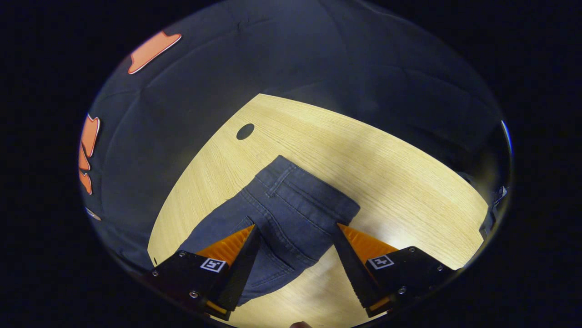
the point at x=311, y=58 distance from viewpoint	15.5 inches
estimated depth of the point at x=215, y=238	8.0 inches
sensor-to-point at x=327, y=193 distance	7.4 inches
